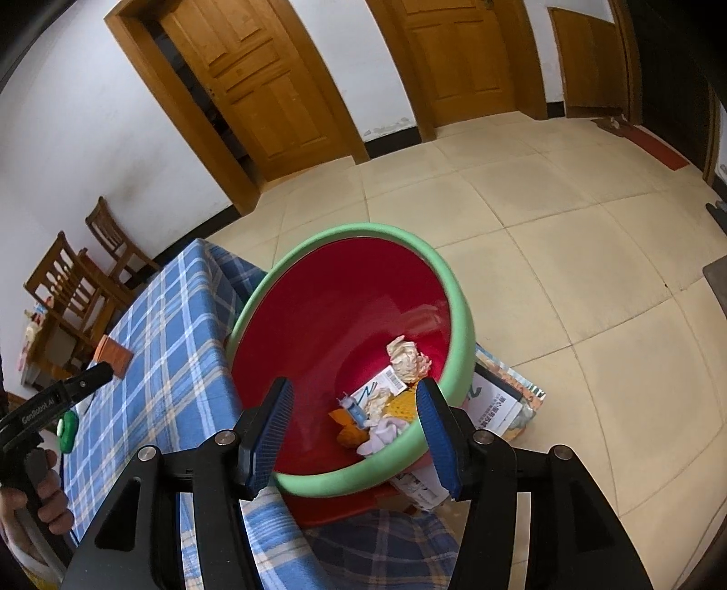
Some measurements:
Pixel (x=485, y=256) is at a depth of 86 centimeters.
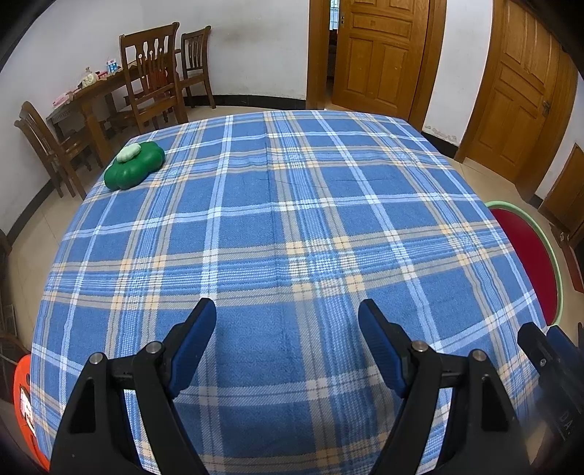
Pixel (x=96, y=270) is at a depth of 16 centimeters.
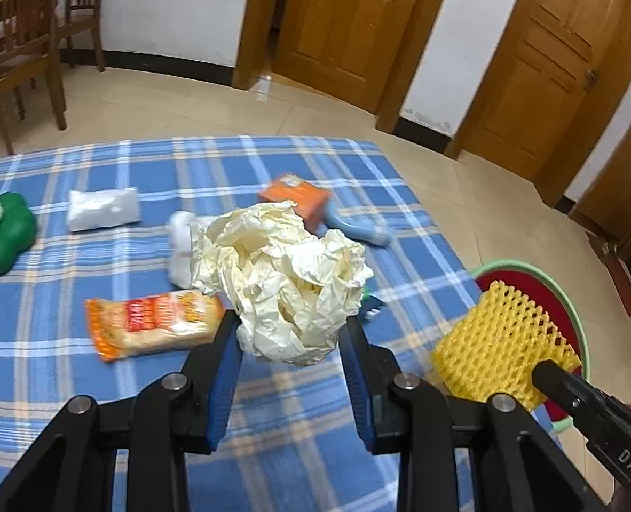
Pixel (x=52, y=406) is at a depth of 15 centimeters.
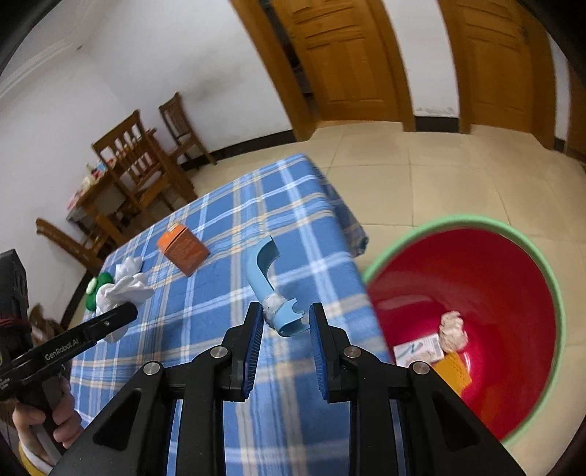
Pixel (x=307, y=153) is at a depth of 159 centimeters.
